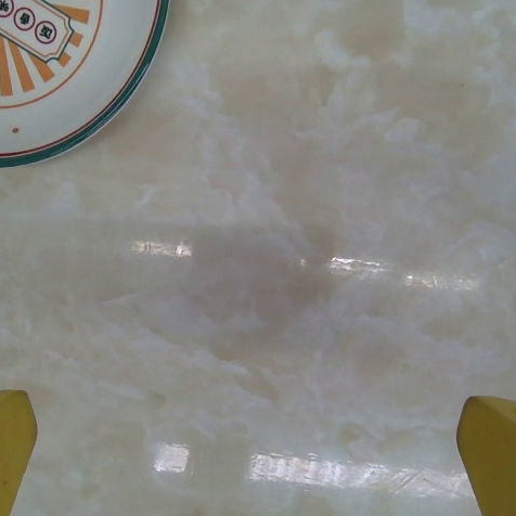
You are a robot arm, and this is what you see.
Guess how far the flat-lying plate at [13, 77] is from the lens. 24.3 cm
Shift needed to aim at the flat-lying plate at [13, 77], excluding any forward motion? 13.5 cm left, then 5.9 cm up
